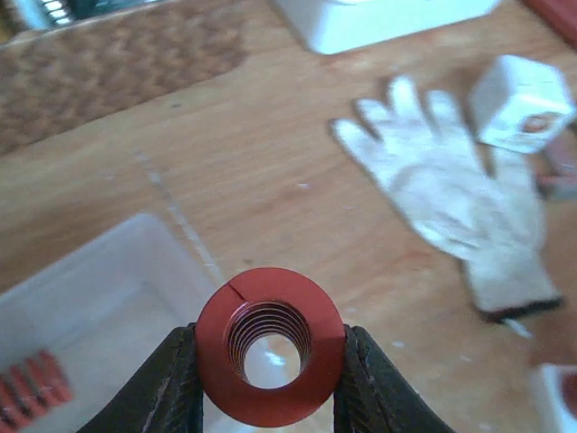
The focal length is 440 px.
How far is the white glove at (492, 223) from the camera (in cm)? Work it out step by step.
Real size: about 19.8 cm
Edge pixels: (391, 102), (557, 300)
Size in the image = sqrt((557 - 391)^2 + (300 - 102)^2) = 258 px
Depth = focal length * real size / size in the image = 440 * 19.8 / 258 = 33.8 cm
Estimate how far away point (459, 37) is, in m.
0.464
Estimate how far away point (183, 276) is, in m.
0.275
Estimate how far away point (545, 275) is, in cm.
31.8
